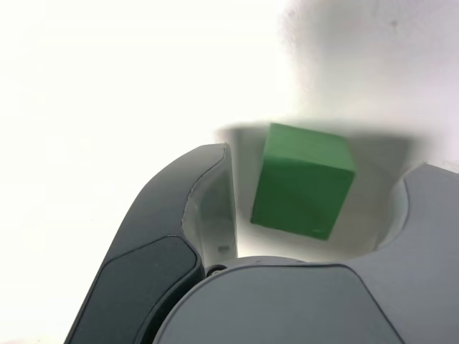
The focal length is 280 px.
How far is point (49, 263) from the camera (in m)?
0.266
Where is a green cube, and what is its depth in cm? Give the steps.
Position in the image: (308, 170)
Edges: (260, 174), (348, 191)
Apparent size = sqrt((348 - 260)^2 + (191 - 174)^2) = 90 px
Physical size: about 3.8 cm
Depth = focal length * physical size / apparent size = 280 * 3.8 / 90 = 11.8 cm
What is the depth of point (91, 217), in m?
0.221
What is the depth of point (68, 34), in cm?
15.0
